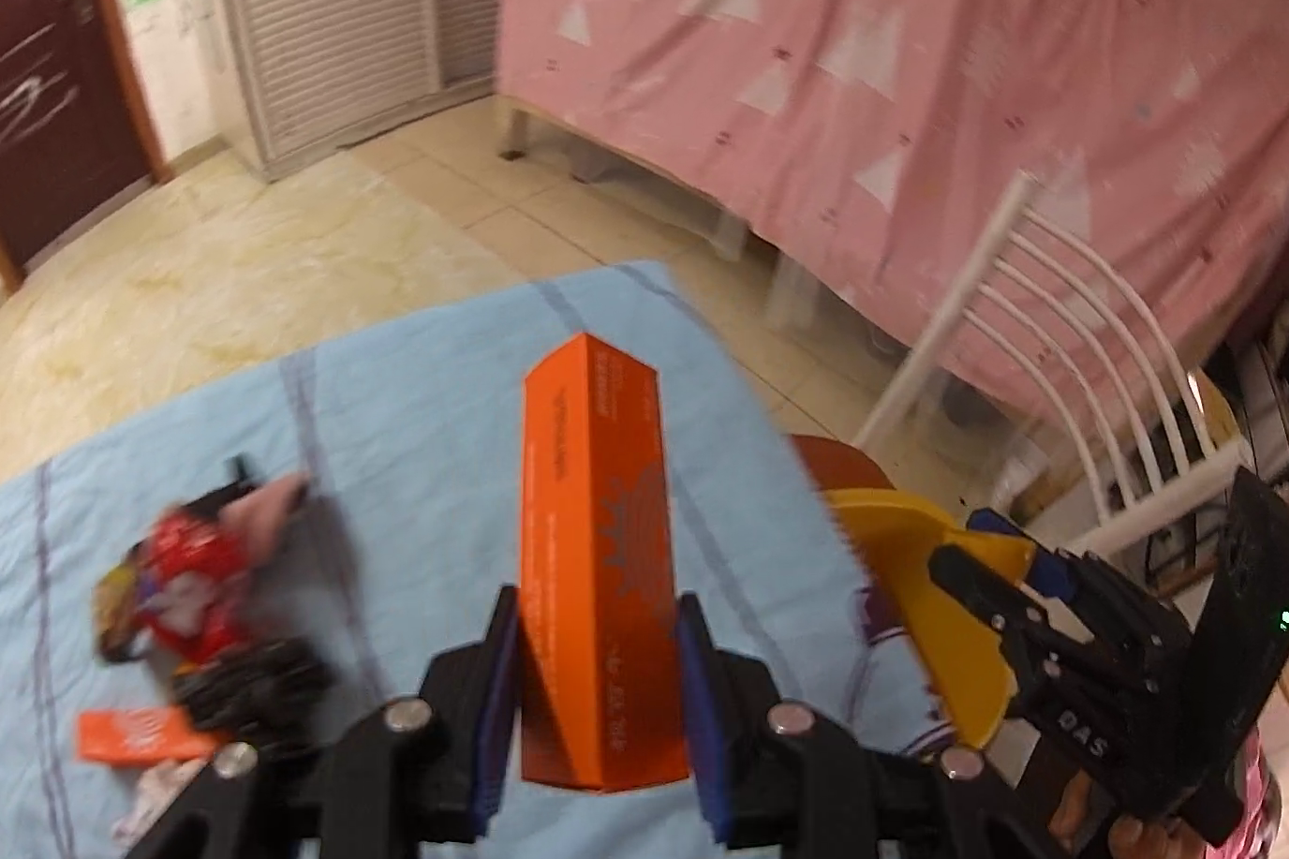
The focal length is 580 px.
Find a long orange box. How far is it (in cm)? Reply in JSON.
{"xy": [600, 696], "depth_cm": 9.1}
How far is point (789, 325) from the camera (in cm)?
137.0
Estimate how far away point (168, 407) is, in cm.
27.8
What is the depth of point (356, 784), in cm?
6.0
